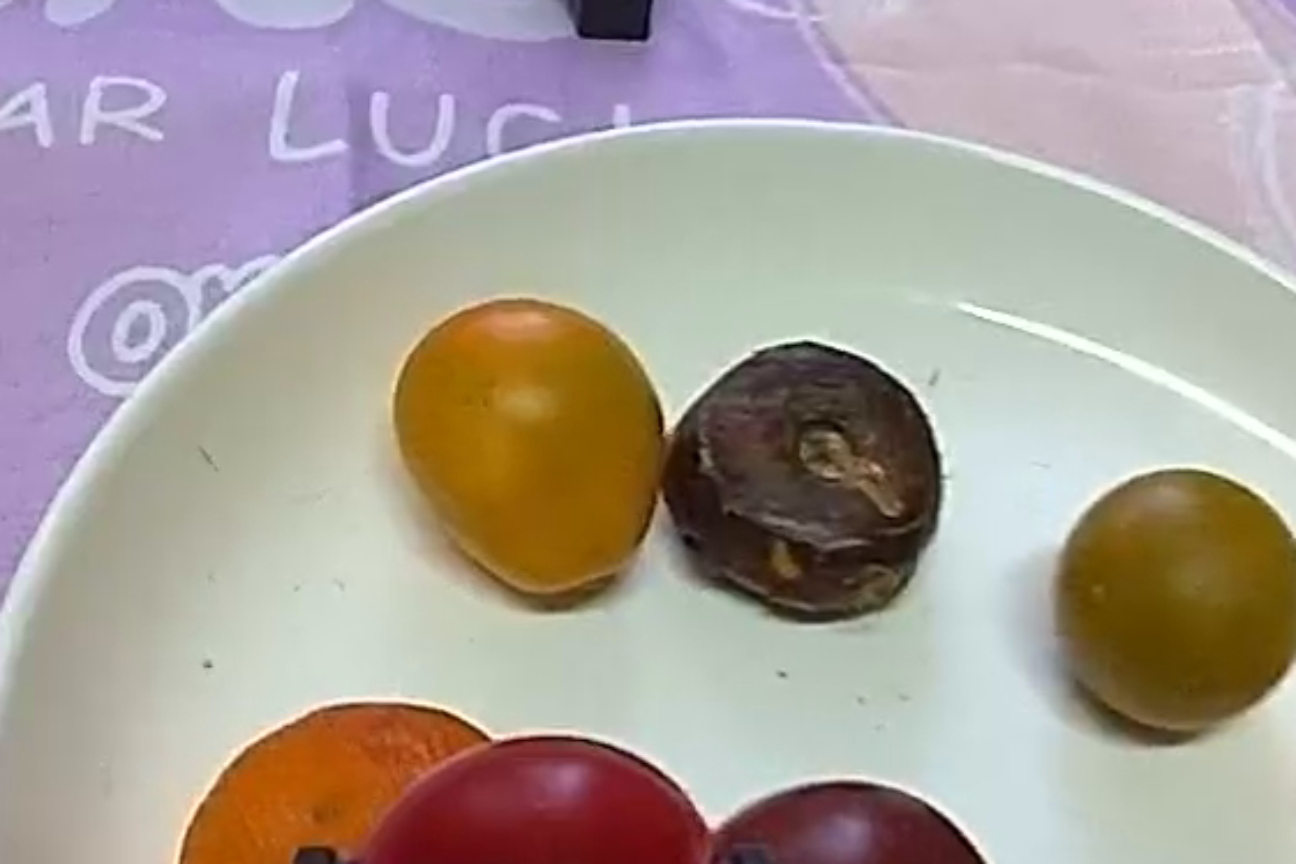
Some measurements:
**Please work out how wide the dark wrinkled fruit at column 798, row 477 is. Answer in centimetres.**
4.1 cm.

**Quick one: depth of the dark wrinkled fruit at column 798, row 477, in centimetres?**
20.3 cm.

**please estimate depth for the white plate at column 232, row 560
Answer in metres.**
0.197 m.

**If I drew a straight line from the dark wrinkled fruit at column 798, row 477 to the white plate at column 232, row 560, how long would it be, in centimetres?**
8.2 cm.

